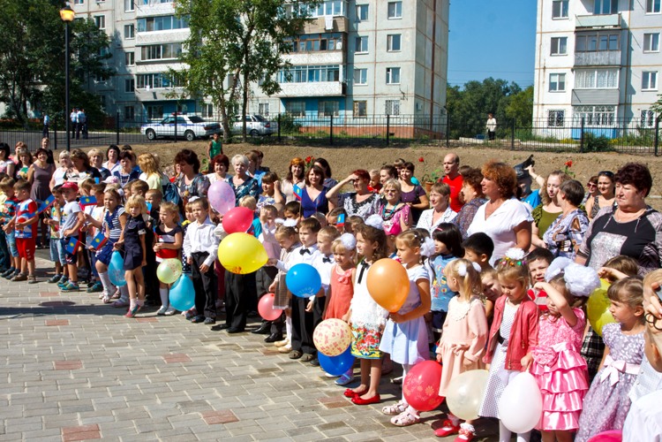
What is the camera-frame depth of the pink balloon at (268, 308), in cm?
762.5
